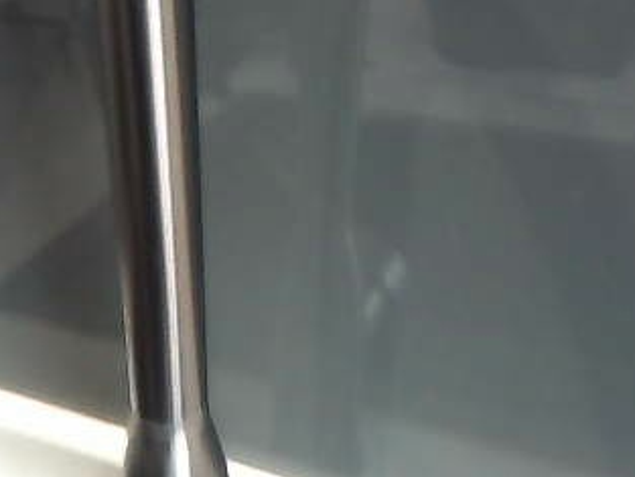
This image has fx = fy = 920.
What's the camera's distance to the spot at (21, 374)? Answer: Approx. 415 millimetres
Tell me how far into the scene the spot at (74, 451) sits, measured from the camera. Answer: Approx. 394 millimetres
Estimate the true distance between the spot at (53, 197) and the faucet pipe located at (153, 208). Answer: Approx. 130 millimetres
Range to the faucet pipe located at (153, 208)? Answer: Approx. 240 millimetres
How far do you reckon the spot at (74, 451) is from the spot at (3, 451)? Answer: Approx. 39 millimetres
Nearer to camera: the spot at (53, 197), or the spot at (467, 124)? Answer: The spot at (467, 124)
I want the one farther from the camera, the spot at (293, 270) or the spot at (3, 451). Answer: The spot at (3, 451)
